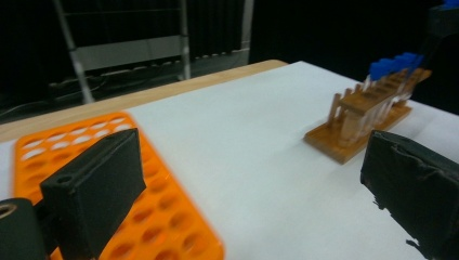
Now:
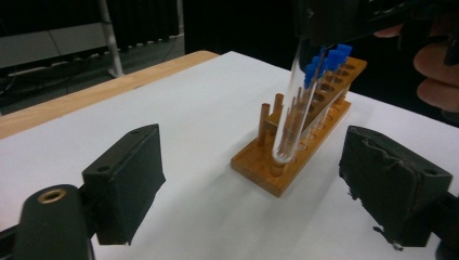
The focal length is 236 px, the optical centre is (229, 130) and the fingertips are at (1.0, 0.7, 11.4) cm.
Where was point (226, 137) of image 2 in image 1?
[299, 121]
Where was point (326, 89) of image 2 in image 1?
[389, 87]
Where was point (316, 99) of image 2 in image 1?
[380, 92]
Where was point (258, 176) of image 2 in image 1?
[326, 147]
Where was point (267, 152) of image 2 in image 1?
[334, 132]
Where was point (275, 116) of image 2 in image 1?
[348, 98]
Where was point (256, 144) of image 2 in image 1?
[325, 126]
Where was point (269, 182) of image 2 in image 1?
[334, 152]
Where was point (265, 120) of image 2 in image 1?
[340, 99]
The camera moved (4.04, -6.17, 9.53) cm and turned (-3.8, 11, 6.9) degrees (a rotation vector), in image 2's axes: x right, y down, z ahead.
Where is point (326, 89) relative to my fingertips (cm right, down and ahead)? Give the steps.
In image 1: (389, 87)
Lens distortion: small
Without the rotation = (389, 87) rotated by (3.8, -11, -6.9) degrees = (325, 61)
Disparity in y = 61 - 89 = -28 px
Pixels from centre = 61 - 130 = -69 px
Depth = (focal length * move down - pixels from centre * move ahead) / disparity = (236 * (-6.17) - (-69) * 9.53) / (-28) = (-1456.12 - (-657.57)) / (-28) = -798.55 / (-28) = 28.5 cm
Right of the camera = (x - centre x) * depth / focal length = (326 - 229) * 28.5 / 236 = 11.7 cm
Down from the camera = (y - centre y) * depth / focal length = (89 - 130) * 28.5 / 236 = -5.0 cm
From the fingertips = (right, down, depth) - fingertips = (11.7, -5.0, 28.5) - (1.0, 0.7, 11.4) = (10.7, -5.7, 17.1) cm
Between the fingers? no
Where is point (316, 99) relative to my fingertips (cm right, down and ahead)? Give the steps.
In image 1: (380, 92)
Lens distortion: small
Without the rotation = (380, 92) rotated by (3.8, -11, -6.9) degrees = (318, 66)
Disparity in y = 66 - 99 = -33 px
Pixels from centre = 66 - 130 = -64 px
Depth = (focal length * move down - pixels from centre * move ahead) / disparity = (236 * (-6.17) - (-64) * 9.53) / (-33) = (-1456.12 - (-609.92)) / (-33) = -846.2 / (-33) = 25.6 cm
Right of the camera = (x - centre x) * depth / focal length = (316 - 229) * 25.6 / 236 = 9.4 cm
Down from the camera = (y - centre y) * depth / focal length = (99 - 130) * 25.6 / 236 = -3.4 cm
From the fingertips = (right, down, depth) - fingertips = (9.4, -3.4, 25.6) - (1.0, 0.7, 11.4) = (8.4, -4.1, 14.2) cm
Between the fingers? no
